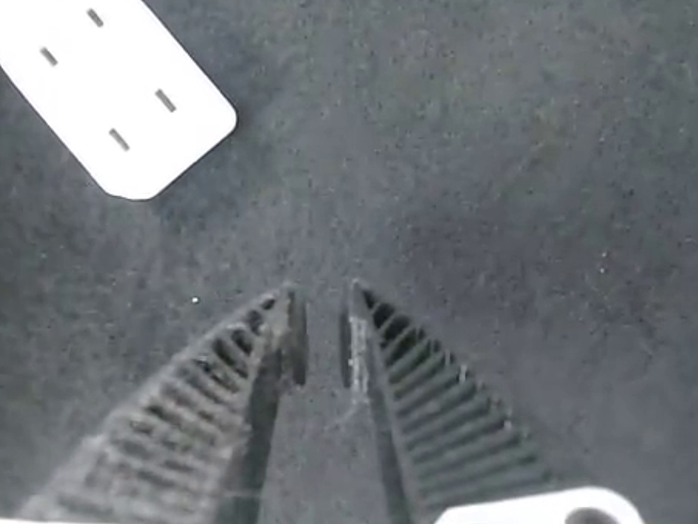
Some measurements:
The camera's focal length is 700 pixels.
(1) The surface at (x=640, y=322) vs the surface at (x=171, y=398): how much deeper into the scene is the first in mm? Just the number.
Solution: 64
(2) Depth to the surface at (x=197, y=70), please. Report lengths in mm. Just the number.
Solution: 146
(3) Give me the depth of the surface at (x=87, y=427). Report lengths in mm. Just the number.
Solution: 164
(4) Say the depth of the surface at (x=617, y=472). Report lengths in mm. Just the number.
Solution: 168
(5) Distance of the surface at (x=197, y=70) relative to the surface at (x=171, y=398) in mm? Just the number.
Solution: 76
(6) Estimate the camera's range to the surface at (x=495, y=10). Report lengths in mm. Just the number.
Solution: 153
(7) Distance, the surface at (x=87, y=427) to the surface at (x=640, y=322) in mm? Just the number.
Solution: 129
